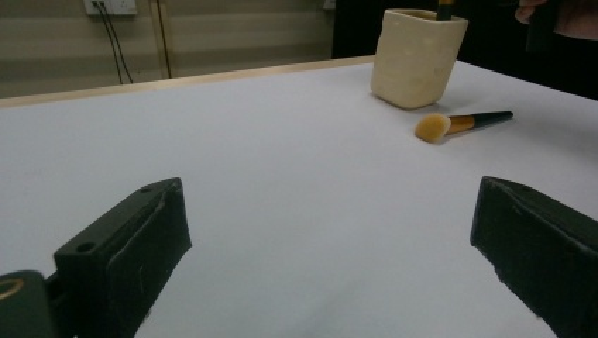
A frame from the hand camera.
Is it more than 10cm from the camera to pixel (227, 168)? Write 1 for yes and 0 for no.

1

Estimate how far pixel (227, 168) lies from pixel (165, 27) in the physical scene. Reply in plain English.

Just about 134.3cm.

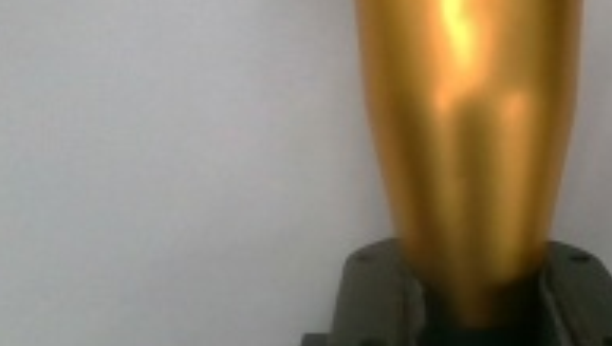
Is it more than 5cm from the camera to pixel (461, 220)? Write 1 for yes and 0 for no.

1

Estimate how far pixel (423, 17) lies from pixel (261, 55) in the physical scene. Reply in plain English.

Just about 4.5cm.

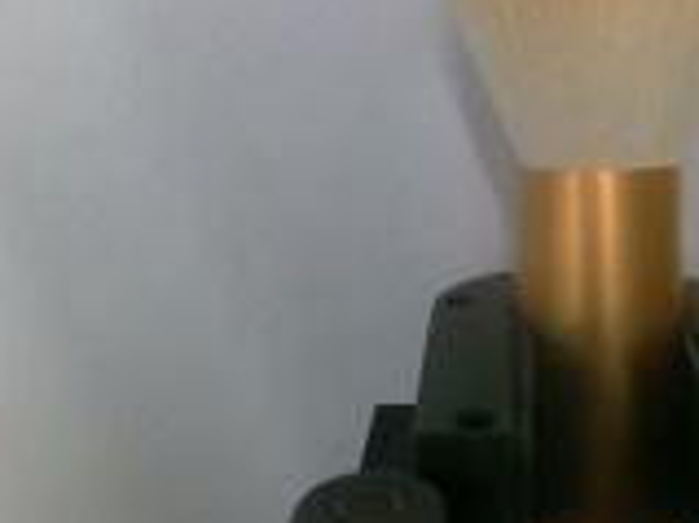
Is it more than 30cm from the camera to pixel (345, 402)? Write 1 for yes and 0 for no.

0

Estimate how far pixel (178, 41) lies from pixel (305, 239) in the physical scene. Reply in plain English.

Just about 2.6cm.

